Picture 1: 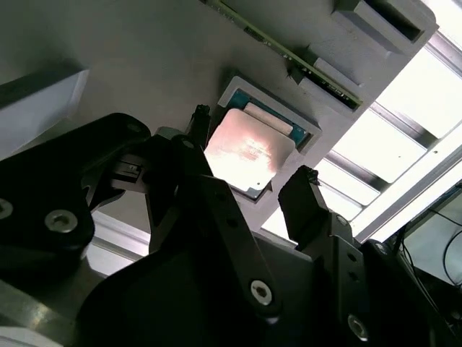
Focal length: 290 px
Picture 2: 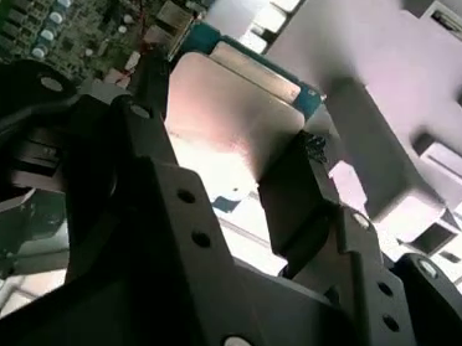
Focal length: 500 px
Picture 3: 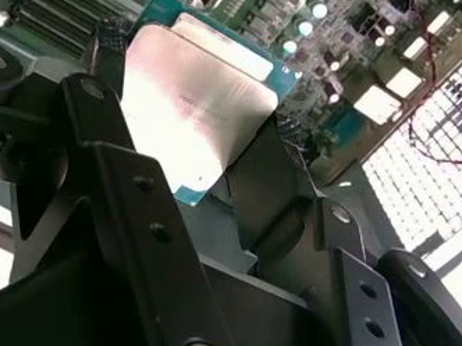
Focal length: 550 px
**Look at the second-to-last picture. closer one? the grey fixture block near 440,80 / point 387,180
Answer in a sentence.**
Looking at the grey fixture block near 440,80 and point 387,180, the camera sits closer to point 387,180.

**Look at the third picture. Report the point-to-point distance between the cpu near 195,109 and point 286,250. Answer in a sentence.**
The direct distance between the cpu near 195,109 and point 286,250 works out to 47 millimeters.

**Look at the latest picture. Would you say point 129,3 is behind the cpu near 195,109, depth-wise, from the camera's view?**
Yes.

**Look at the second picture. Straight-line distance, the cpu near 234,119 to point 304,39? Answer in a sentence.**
The straight-line distance between the cpu near 234,119 and point 304,39 is 221 millimeters.

